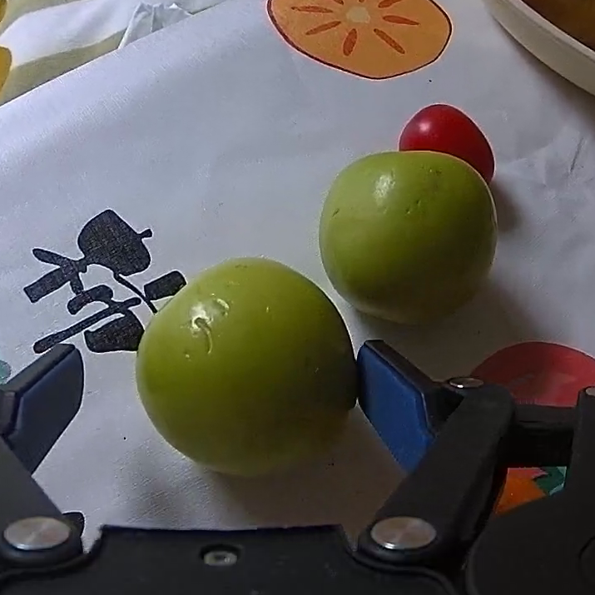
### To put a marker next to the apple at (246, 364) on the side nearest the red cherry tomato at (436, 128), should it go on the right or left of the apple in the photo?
Right

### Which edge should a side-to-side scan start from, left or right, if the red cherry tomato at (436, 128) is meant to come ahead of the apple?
Right

